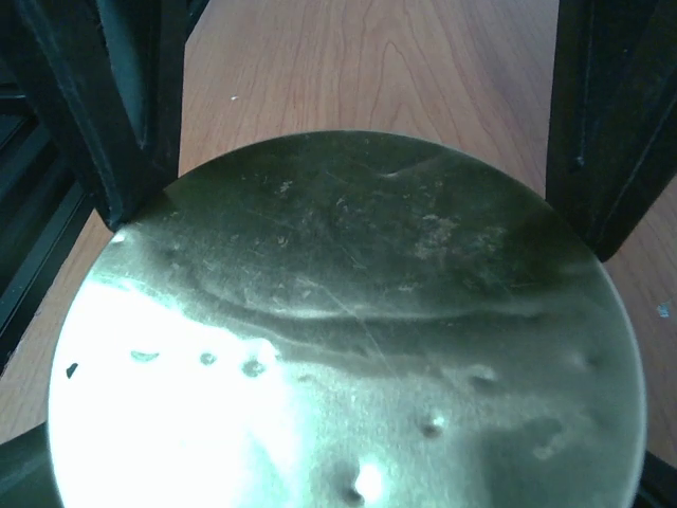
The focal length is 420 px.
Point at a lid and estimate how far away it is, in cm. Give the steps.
Position in the image: (349, 318)
Edges: (65, 319), (628, 319)
Size in pixels = 628 - 65 = 563 px
Physical size ≈ 7.7 cm
Depth = focal length · physical size / size in pixels = 420 · 7.7 / 563 = 5.7 cm
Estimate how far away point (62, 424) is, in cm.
4.9
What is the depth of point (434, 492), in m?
0.044
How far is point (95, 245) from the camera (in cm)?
15.0
